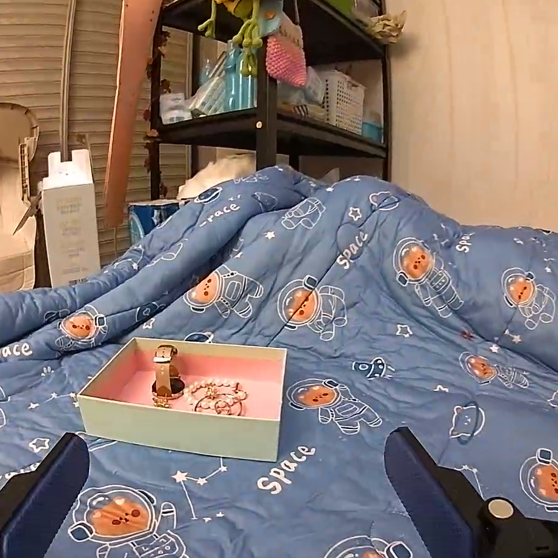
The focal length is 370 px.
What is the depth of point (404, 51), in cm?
108.5
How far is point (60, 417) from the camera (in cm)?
36.9
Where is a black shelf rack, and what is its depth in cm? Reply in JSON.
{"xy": [263, 129], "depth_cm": 78.9}
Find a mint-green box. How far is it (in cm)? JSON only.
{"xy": [118, 409], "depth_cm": 33.3}
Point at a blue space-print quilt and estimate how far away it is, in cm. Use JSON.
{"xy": [556, 368], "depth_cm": 41.4}
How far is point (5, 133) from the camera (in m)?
1.105
